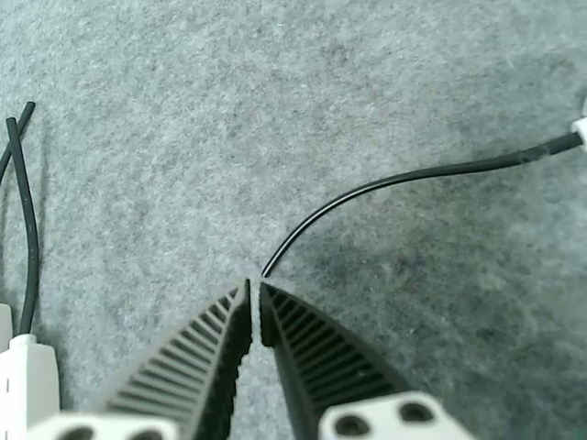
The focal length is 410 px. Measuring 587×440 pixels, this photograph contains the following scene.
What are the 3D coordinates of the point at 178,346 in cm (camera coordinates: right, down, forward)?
(-2.6, 2.9, 9.6)

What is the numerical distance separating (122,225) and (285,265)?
0.09 m

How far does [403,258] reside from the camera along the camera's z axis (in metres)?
0.15

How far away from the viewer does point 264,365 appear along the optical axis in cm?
15.8

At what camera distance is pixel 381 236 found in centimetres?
15.5

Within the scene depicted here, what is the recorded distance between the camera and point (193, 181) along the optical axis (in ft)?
0.64

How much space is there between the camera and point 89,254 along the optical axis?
0.672ft

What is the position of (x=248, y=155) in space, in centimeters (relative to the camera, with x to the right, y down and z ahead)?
(-2.0, -3.0, 18.8)

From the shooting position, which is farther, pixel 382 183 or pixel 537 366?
pixel 382 183

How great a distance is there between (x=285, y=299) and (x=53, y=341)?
0.14 meters

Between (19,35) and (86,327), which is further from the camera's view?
(19,35)

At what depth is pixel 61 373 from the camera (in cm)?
19.2

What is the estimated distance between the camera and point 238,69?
204 mm

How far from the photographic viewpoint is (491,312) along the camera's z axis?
138 mm

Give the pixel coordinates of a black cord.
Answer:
(414, 179)

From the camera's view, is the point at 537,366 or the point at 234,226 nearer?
the point at 537,366

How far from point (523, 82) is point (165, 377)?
0.501 ft

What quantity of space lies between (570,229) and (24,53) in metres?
0.33
